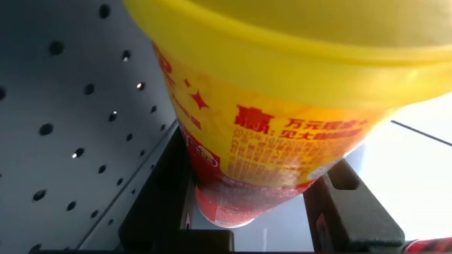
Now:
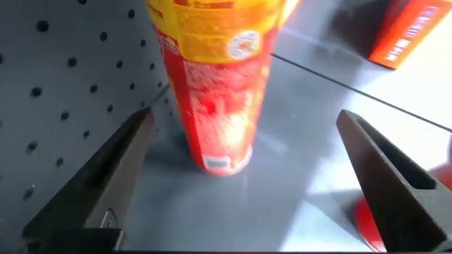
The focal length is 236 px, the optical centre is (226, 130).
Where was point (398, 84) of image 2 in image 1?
[428, 107]
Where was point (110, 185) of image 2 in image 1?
on the gripper
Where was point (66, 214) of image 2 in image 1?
on the gripper
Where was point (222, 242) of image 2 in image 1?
out of view
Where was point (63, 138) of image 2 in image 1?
[39, 220]
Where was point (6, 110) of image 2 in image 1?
out of view
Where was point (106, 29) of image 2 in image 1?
[93, 79]
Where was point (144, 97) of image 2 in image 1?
[144, 145]
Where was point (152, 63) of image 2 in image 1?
[153, 106]
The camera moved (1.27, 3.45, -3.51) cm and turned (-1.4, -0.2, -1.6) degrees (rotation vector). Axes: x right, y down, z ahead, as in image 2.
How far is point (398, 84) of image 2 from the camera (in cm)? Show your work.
In image 1: (428, 107)
Lens distortion: small
Corrected for the turn = (428, 107) rotated by (1.4, 0.2, 1.6) degrees = (431, 107)
Parallax in x = 431 − 398 = 33 px
Pixels from centre = 431 − 226 = 205 px
Depth = (focal length × move right − pixels from centre × move ahead) / parallax = (236 × 1.27 − 205 × (-3.51)) / 33 = (299.72 − (-719.55)) / 33 = 1019.27 / 33 = 30.9 cm
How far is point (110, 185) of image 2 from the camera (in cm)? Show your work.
In image 1: it moves with the camera, so can't triangulate
Depth by eye ≈ 7.8 cm
